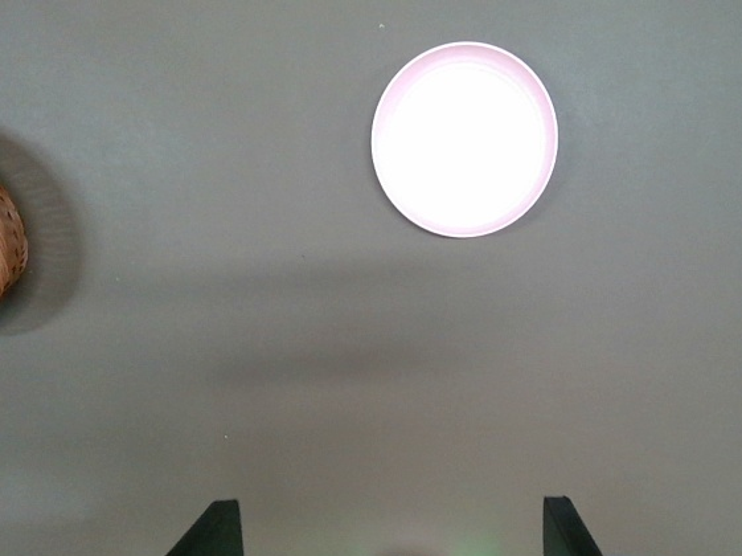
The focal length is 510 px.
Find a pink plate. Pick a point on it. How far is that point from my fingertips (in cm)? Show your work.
Where the fingertips would meet: at (392, 506), depth ≈ 16.4 cm
Pink plate: at (466, 129), depth ≈ 54.5 cm
Ahead = object depth - fingertip depth = 54.5 - 16.4 = 38.1 cm
Right of the fingertips ≈ 5.3 cm
Down from the fingertips ≈ -26.4 cm
Distance = sqrt(ahead^2 + right^2 + down^2) = sqrt(38.1^2 + 5.3^2 + (-26.4)^2) = 46.7 cm
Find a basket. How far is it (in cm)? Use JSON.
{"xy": [13, 238], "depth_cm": 57.4}
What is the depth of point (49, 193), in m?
0.59
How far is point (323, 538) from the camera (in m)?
0.70
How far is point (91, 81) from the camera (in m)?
0.56
